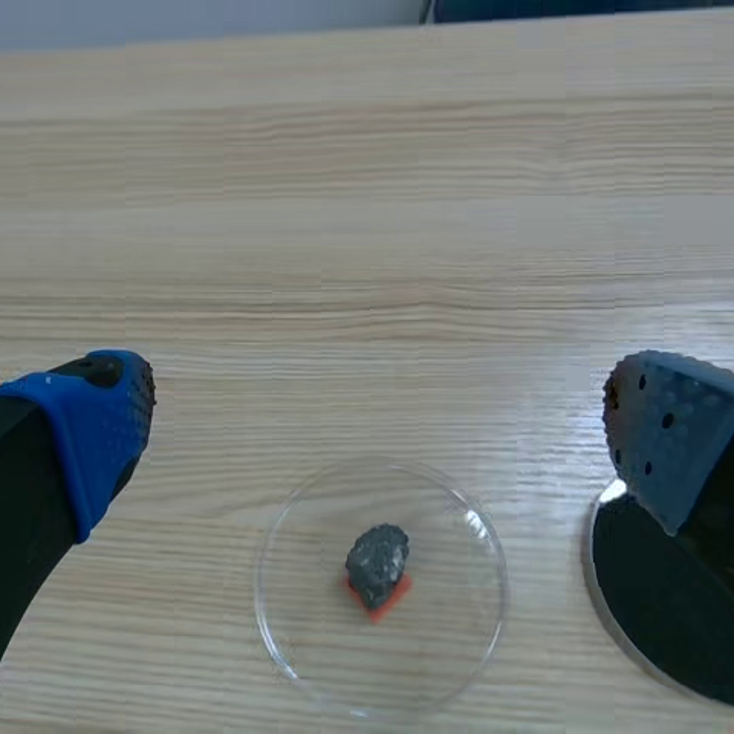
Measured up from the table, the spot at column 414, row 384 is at 0 millimetres.
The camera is 237 millimetres above the table.
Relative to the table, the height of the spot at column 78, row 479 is 150 millimetres.
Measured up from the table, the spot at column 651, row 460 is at 139 millimetres.
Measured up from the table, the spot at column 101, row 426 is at 149 millimetres.
